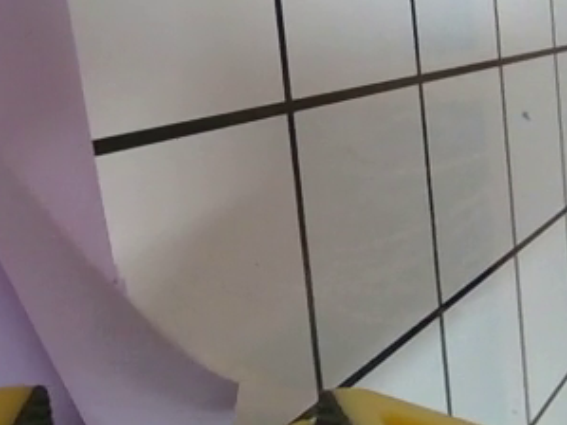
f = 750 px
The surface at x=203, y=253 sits 20.9cm from the camera.
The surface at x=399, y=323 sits 30.9cm from the camera.
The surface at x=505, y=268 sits 40.9cm from the camera.
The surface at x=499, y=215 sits 40.3cm from the camera.
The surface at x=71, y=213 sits 16.8cm from the camera.
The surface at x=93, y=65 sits 17.2cm from the camera.
